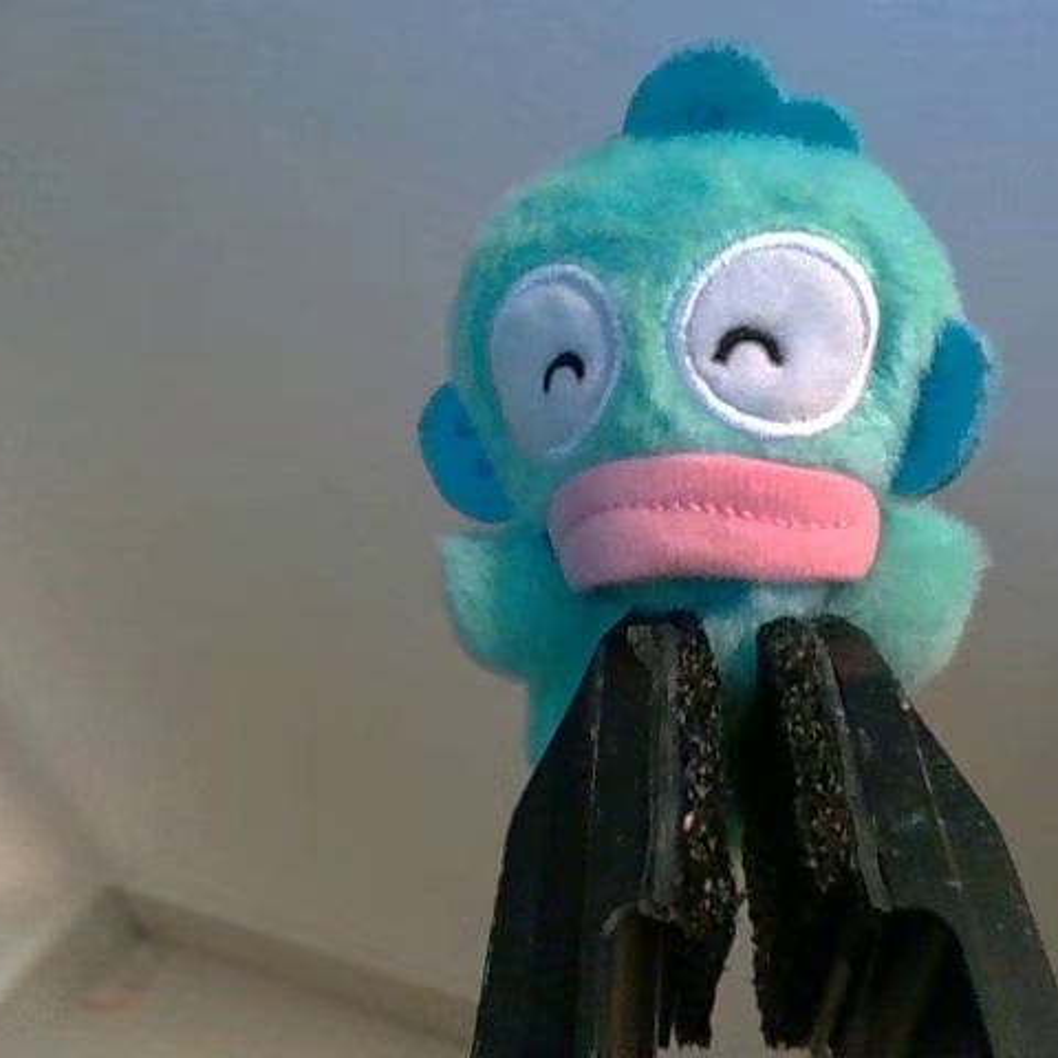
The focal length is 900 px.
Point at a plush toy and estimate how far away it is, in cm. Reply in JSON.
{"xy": [719, 369], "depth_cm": 9.8}
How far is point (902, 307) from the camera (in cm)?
10.4
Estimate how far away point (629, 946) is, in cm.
6.2
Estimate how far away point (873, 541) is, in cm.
10.1
